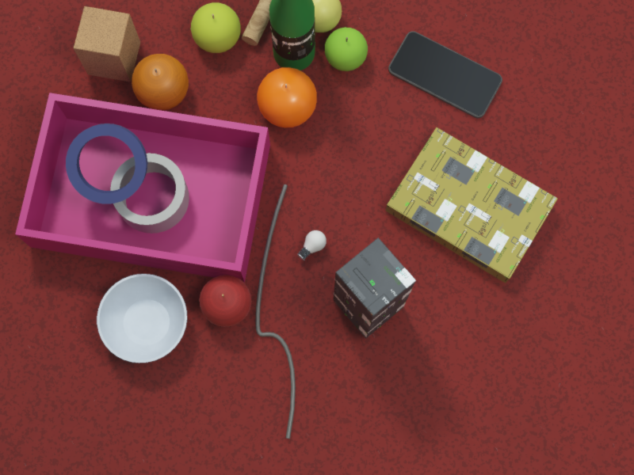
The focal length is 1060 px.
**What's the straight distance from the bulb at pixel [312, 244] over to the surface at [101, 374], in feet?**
~1.1 feet.

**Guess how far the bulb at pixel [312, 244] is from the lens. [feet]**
~4.7 feet.

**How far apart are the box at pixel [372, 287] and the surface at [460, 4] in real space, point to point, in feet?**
~1.7 feet.

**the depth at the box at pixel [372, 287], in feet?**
~4.1 feet.

